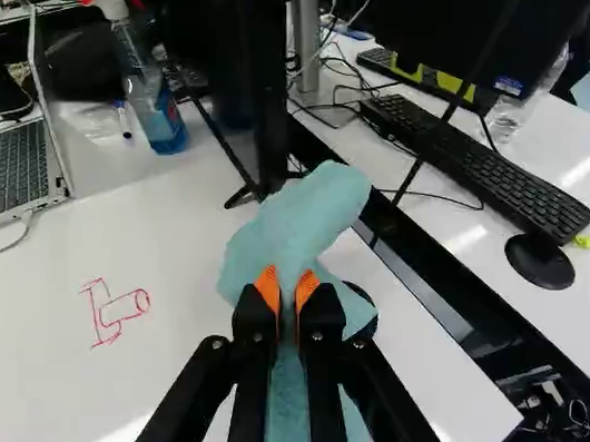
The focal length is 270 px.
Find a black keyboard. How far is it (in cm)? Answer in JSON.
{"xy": [543, 209], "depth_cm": 39.0}
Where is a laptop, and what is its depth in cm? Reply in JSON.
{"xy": [6, 173], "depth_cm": 48.3}
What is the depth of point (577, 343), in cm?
30.5
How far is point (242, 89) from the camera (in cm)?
26.3
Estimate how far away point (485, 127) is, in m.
0.51
